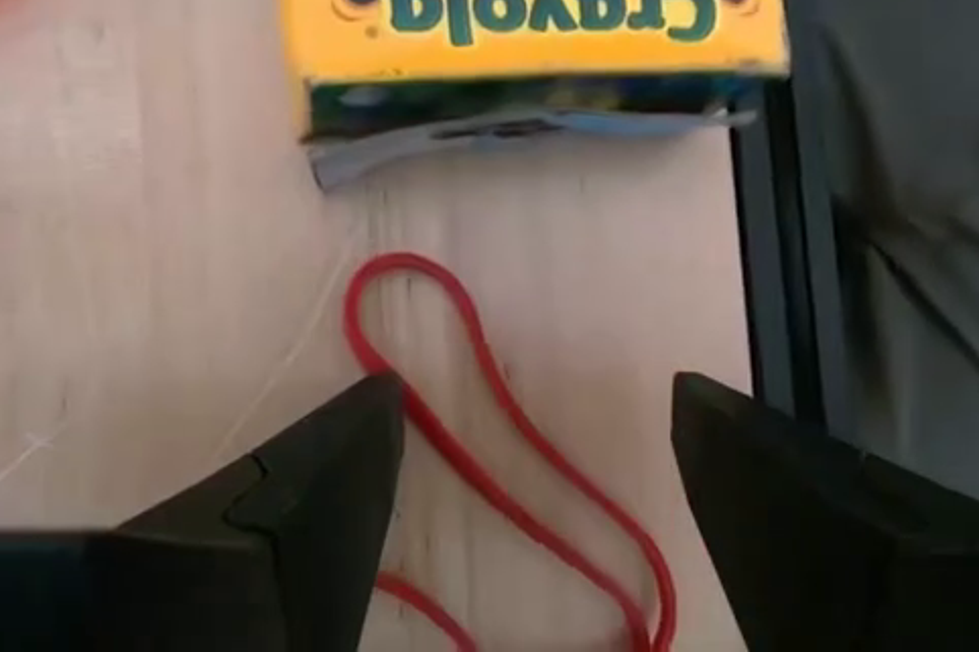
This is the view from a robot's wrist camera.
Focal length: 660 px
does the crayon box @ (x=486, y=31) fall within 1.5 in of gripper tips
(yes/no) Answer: No
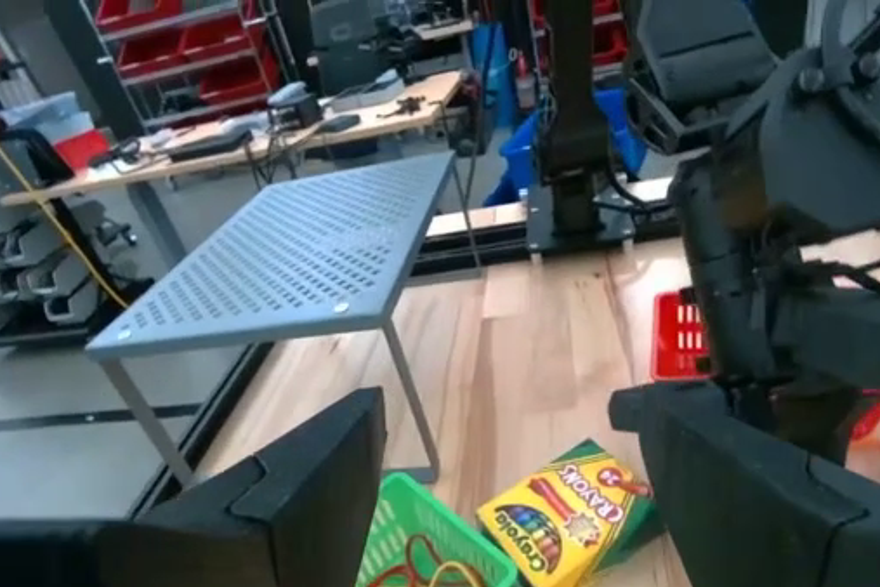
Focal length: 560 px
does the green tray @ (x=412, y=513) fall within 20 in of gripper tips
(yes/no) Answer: Yes
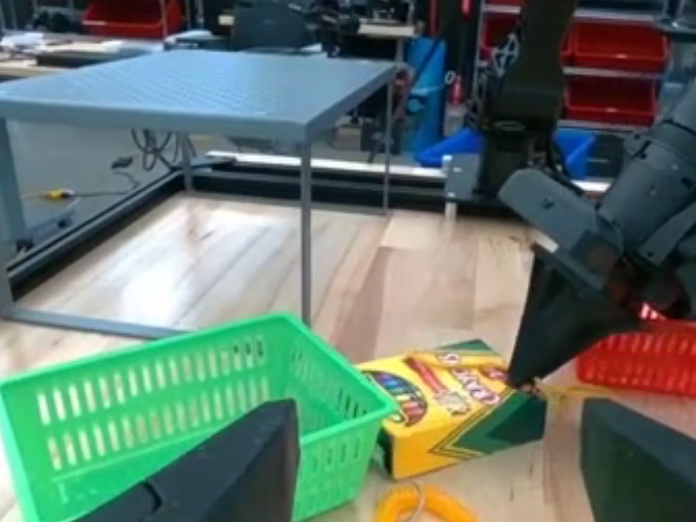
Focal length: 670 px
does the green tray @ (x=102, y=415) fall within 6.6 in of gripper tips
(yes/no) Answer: No
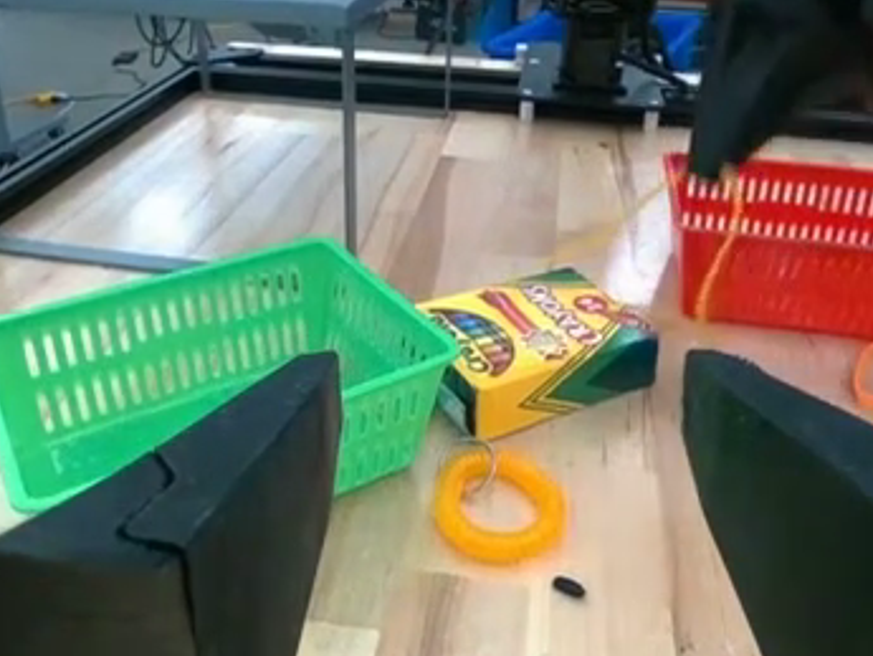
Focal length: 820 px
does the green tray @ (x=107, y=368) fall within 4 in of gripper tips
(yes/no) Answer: No
